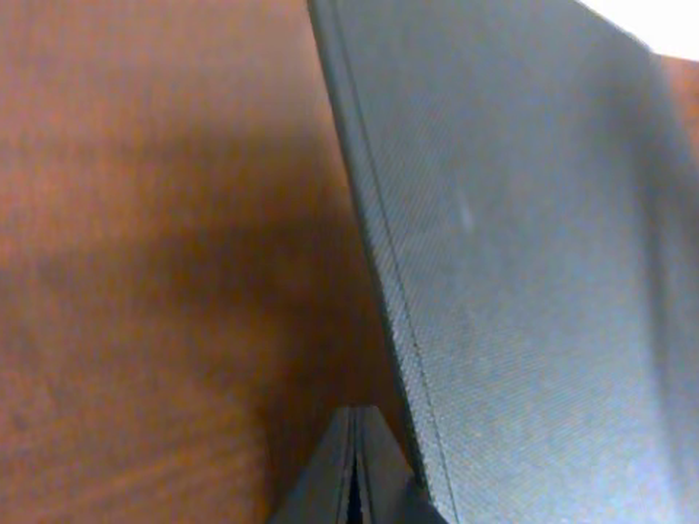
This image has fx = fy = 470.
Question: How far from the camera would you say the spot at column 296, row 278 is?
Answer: roughly 22.0 centimeters

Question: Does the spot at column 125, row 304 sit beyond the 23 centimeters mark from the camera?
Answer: no

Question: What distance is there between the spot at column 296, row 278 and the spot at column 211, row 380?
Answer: roughly 5.9 centimeters

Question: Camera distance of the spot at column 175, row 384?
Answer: roughly 18.0 centimeters

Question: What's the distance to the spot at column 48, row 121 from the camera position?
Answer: roughly 18.5 centimeters

